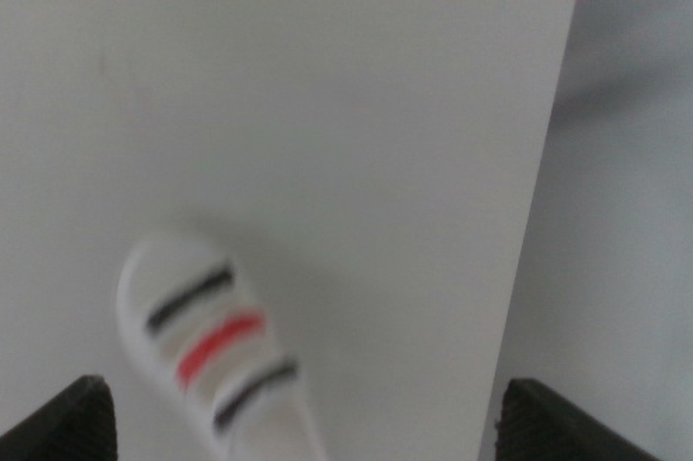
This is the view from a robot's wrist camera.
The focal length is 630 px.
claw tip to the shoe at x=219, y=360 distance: 119 mm
